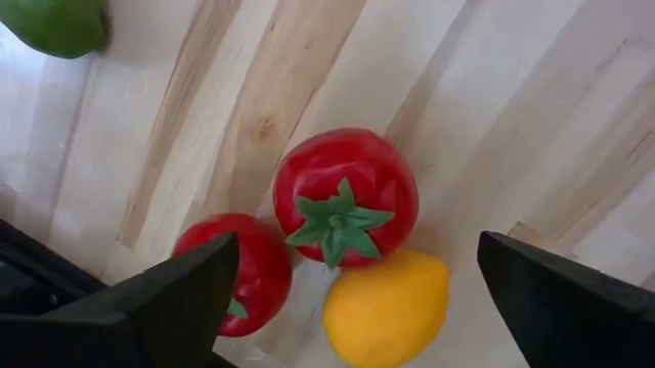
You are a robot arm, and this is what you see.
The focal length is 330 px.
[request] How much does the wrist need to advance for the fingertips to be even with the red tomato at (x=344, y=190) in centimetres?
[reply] 3.0 cm
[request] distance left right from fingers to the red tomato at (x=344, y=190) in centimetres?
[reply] 0.5 cm to the left
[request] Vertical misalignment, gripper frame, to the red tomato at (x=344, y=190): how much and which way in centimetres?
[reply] 0.8 cm up
